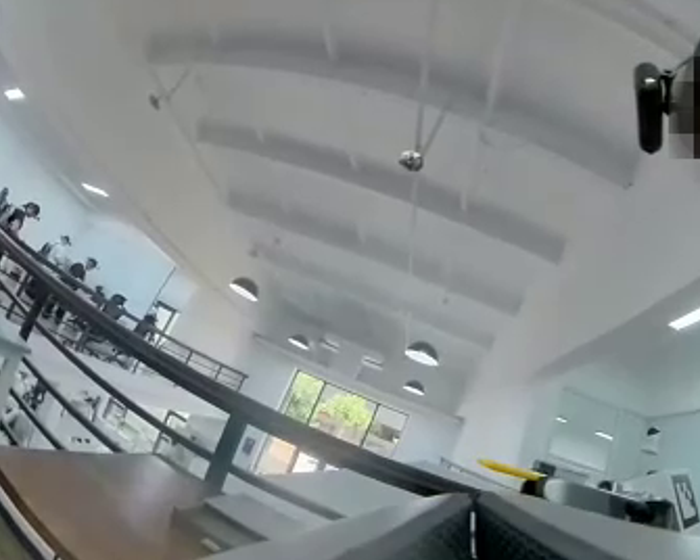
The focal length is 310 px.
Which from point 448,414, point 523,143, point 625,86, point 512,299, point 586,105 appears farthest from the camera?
point 448,414

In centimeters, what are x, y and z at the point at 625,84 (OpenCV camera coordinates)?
(177.4, -157.6, 158.4)

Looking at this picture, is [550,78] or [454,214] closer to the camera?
[550,78]

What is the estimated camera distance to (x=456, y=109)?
2.638 m

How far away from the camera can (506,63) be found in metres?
2.075

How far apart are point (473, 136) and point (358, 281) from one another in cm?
363.9

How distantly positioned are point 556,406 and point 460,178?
3.003 metres

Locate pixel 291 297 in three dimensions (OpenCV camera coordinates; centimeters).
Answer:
(-130.1, 37.7, 741.6)

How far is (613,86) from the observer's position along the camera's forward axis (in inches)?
65.49

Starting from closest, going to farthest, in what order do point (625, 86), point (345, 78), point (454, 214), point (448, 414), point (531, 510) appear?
point (531, 510), point (625, 86), point (345, 78), point (454, 214), point (448, 414)

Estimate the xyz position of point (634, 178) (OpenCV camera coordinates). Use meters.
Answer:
(2.349, -1.062, 2.020)

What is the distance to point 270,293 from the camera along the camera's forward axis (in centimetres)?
750.3

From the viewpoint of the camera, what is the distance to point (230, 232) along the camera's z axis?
649.3cm

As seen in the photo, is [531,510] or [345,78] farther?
[345,78]

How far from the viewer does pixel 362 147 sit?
144.78 inches

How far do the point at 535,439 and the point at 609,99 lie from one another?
3.592m

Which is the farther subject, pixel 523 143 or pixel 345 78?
pixel 345 78

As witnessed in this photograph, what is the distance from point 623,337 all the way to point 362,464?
201.0 centimetres

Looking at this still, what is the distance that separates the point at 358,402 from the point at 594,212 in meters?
5.513

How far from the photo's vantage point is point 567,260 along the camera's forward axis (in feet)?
10.354

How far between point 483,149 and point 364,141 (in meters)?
1.336

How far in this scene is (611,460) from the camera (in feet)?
8.516

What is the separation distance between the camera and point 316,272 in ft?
20.788
